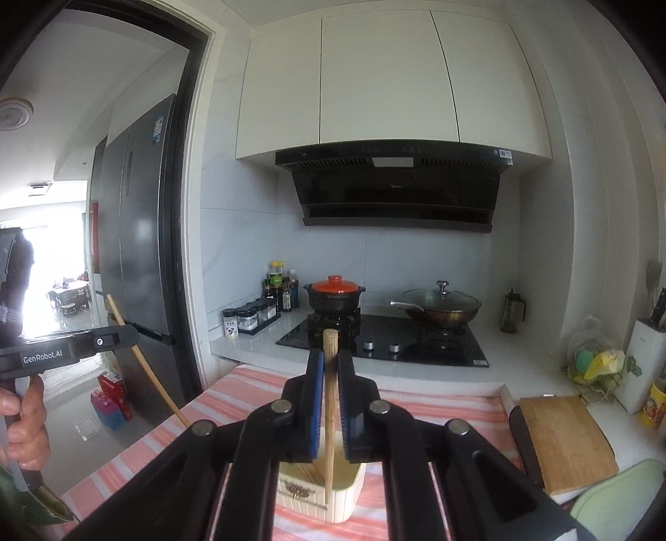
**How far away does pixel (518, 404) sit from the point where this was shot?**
47.0 centimeters

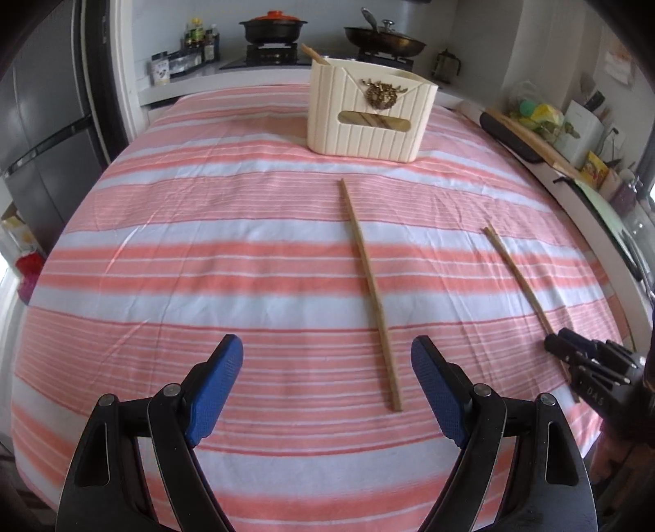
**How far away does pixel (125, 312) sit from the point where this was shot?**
15.4 centimeters

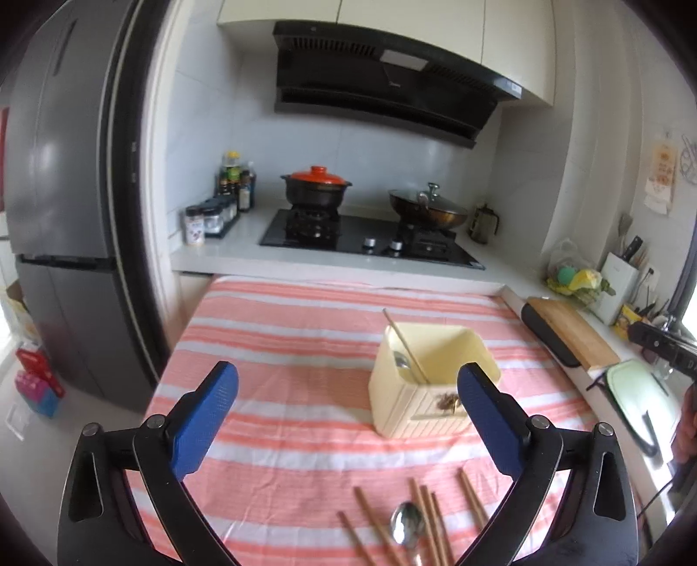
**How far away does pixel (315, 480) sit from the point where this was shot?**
27.6 centimeters

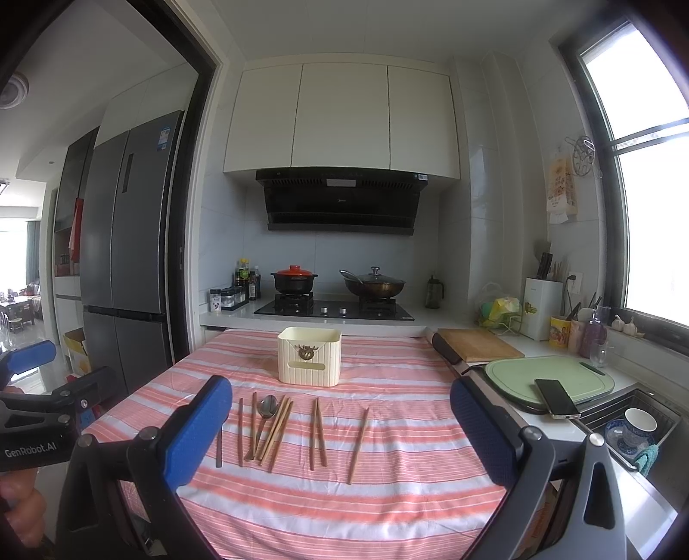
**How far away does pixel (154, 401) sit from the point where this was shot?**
47.5 centimeters

